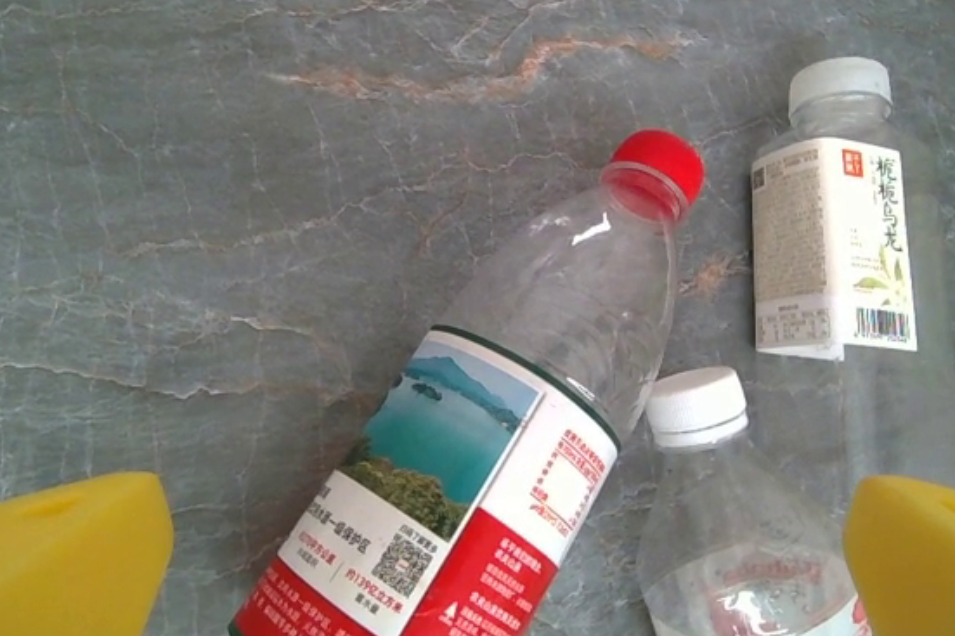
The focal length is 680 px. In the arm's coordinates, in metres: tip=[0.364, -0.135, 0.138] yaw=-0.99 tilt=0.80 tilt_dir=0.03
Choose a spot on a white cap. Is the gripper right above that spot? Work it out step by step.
White cap: pixel (846, 75)
Where the gripper would land: (340, 456)
Error right in the image: about 0.204 m
Error up in the image: about 0.143 m
Image right, in the arm's axes = (cos(yaw), sin(yaw)) = (cos(-0.99), sin(-0.99)) = (0.549, -0.836)
Image up, in the arm's axes = (-sin(yaw), cos(yaw)) = (0.836, 0.549)
Move = error right * image right + error up * image up = 0.204 * (0.549, -0.836) + 0.143 * (0.836, 0.549) = (0.232, -0.092) m
Target = tip + move = (0.364, -0.135) + (0.232, -0.092) = (0.596, -0.227) m
Distance to move = sqrt(0.232^2 + (-0.092)^2) = 0.250 m
Lined up (within 0.02 m)? 0.250 >= 0.02, so no
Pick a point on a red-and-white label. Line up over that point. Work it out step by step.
Red-and-white label: pixel (420, 564)
Where the gripper would land: (340, 456)
Error right in the image: about 0.013 m
Error up in the image: about -0.023 m
Image right, in the arm's axes = (cos(yaw), sin(yaw)) = (cos(-0.99), sin(-0.99)) = (0.549, -0.836)
Image up, in the arm's axes = (-sin(yaw), cos(yaw)) = (0.836, 0.549)
Move = error right * image right + error up * image up = 0.013 * (0.549, -0.836) + (-0.023) * (0.836, 0.549) = (-0.012, -0.023) m
Target = tip + move = (0.364, -0.135) + (-0.012, -0.023) = (0.352, -0.158) m
Distance to move = sqrt((-0.012)^2 + (-0.023)^2) = 0.026 m
Lined up to begin with (within 0.02 m)? 0.026 >= 0.02, so no
